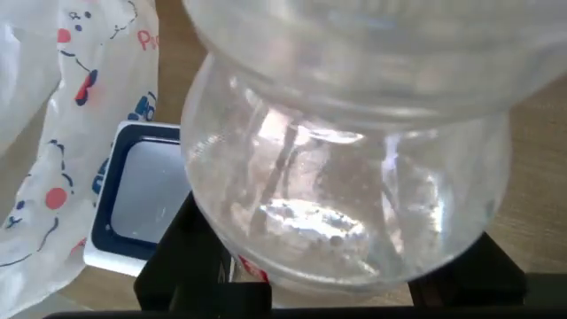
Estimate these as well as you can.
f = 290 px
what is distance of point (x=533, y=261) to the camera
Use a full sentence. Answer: The distance from the camera to point (x=533, y=261) is 0.211 metres.
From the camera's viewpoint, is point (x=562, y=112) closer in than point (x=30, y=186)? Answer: No
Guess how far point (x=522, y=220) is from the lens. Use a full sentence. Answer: In camera coordinates, point (x=522, y=220) has a depth of 0.220 metres.
